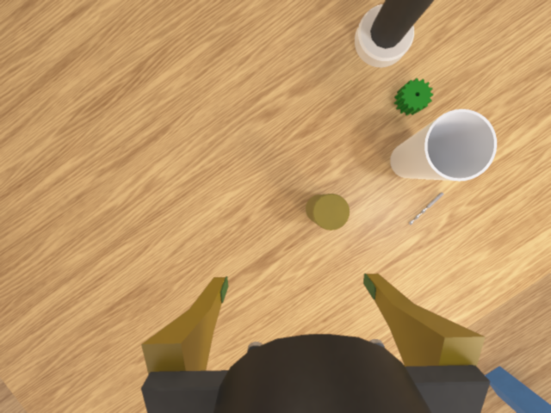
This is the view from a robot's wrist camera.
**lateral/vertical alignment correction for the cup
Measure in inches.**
9.7 in right and 2.8 in up

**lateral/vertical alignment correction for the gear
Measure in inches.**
8.2 in right and 6.0 in up

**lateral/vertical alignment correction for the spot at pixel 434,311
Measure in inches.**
10.6 in right and 8.1 in down

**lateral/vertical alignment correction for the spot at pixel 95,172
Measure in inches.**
13.0 in left and 1.2 in up

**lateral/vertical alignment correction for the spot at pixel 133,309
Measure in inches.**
10.6 in left and 8.3 in down

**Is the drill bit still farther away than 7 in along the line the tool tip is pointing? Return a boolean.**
True

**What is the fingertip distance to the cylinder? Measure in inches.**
7.2 in

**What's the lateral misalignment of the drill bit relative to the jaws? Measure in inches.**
9.8 in right

